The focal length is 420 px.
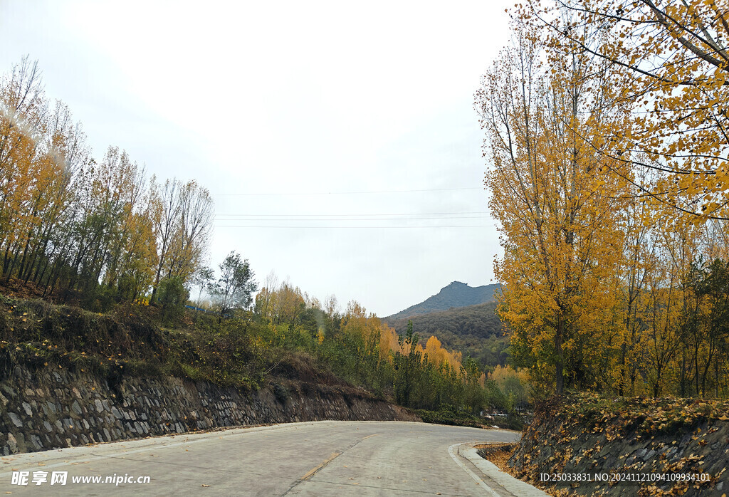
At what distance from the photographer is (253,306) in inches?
1442

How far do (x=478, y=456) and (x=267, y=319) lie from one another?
2683 cm

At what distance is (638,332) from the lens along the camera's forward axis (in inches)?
869

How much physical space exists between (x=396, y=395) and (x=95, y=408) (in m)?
37.9

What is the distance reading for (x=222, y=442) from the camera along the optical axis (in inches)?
371

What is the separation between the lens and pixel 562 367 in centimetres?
1478

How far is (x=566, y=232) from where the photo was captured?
1430 cm

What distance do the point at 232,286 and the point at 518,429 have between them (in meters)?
39.8

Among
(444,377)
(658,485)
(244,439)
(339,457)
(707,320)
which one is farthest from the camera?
(444,377)

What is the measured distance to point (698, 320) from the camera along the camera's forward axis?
17.4 meters

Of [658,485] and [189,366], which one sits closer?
[658,485]

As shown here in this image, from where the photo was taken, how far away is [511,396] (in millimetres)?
67875

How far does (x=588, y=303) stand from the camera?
45.9 feet

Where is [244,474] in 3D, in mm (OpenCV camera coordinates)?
(-1668, 3143, 5859)

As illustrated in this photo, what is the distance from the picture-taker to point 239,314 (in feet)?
95.0

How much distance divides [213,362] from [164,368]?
351cm

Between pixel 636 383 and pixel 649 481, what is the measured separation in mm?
19042

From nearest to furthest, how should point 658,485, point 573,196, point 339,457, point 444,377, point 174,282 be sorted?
point 658,485 < point 339,457 < point 573,196 < point 174,282 < point 444,377

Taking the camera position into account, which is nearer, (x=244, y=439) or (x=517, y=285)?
(x=244, y=439)

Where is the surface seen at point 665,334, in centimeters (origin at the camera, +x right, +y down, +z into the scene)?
(1433, 409, 2008)

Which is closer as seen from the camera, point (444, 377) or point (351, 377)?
point (351, 377)

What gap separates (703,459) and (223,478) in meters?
6.22

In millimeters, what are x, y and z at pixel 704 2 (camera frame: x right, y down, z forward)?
(4912, -3554, 6090)
